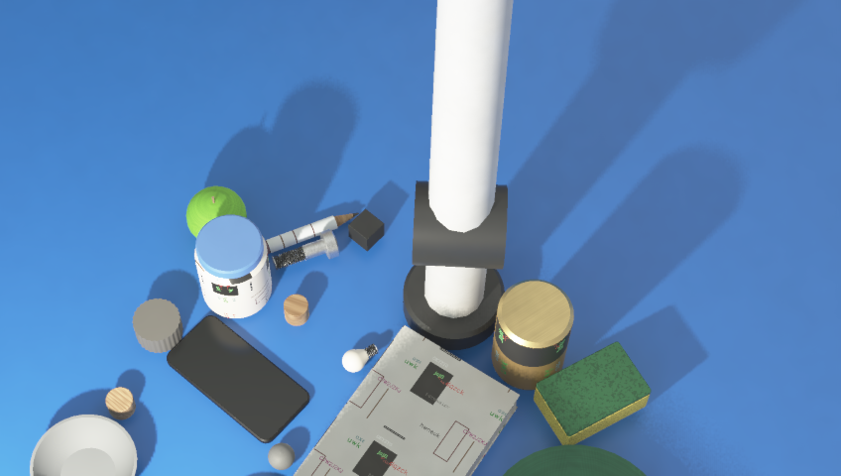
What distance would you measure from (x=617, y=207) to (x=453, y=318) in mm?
237

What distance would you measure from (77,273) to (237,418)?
24.2 cm

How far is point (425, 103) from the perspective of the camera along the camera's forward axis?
5.862 feet

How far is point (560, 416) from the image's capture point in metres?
1.569

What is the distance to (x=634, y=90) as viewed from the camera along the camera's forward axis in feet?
5.905

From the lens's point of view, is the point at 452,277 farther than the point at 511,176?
No

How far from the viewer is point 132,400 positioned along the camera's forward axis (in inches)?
62.53

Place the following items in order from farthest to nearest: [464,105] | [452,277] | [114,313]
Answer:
[114,313] > [452,277] > [464,105]

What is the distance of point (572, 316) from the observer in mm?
1545

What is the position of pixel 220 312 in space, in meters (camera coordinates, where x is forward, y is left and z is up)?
(1.645, 0.205, -0.077)

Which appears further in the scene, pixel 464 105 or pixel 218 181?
pixel 218 181

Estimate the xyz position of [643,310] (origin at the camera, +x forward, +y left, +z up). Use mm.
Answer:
(1669, -232, -76)

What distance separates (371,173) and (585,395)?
0.352 m

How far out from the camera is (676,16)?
1.850 m

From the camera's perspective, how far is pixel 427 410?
5.175 feet

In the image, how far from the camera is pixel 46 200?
171.9 cm

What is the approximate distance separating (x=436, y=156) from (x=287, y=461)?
354 millimetres
